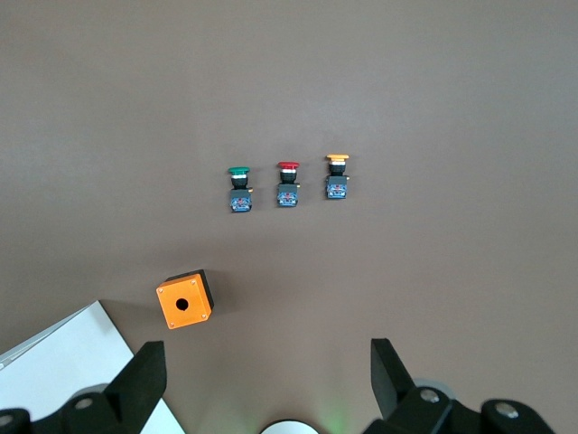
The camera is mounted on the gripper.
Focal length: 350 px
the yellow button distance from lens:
0.622 metres
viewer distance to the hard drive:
can't see any hard drive
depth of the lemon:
no lemon visible
